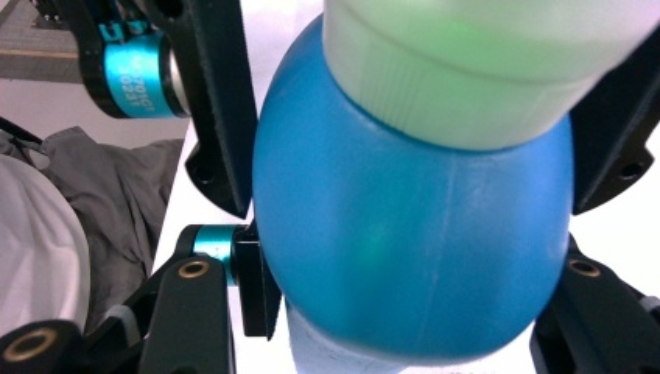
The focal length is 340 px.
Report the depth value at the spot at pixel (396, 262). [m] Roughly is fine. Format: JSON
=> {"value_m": 0.05}
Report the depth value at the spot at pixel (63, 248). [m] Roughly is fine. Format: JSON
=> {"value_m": 0.30}
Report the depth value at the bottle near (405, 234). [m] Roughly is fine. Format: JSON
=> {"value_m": 0.05}
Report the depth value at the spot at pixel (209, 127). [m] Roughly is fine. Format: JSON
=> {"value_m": 0.07}
